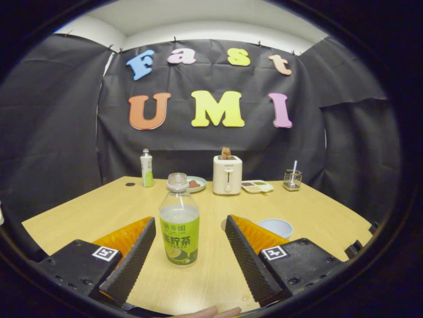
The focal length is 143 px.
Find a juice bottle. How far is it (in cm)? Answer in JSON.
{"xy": [179, 221], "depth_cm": 17.1}
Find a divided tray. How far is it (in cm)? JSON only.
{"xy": [257, 186], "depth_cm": 61.9}
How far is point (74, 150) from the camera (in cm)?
68.8
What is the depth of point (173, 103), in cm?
87.0
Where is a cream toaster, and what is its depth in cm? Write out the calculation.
Pixel: (227, 174)
Opposite edges: (213, 174), (241, 174)
Size in pixels = 241 − 213 = 28 px
Real size ≈ 11.9 cm
Depth = focal length × real size ÷ size in pixels = 143 × 11.9 ÷ 28 = 60.8 cm
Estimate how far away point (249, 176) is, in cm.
84.9
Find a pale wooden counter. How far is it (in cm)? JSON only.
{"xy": [104, 207], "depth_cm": 42.2}
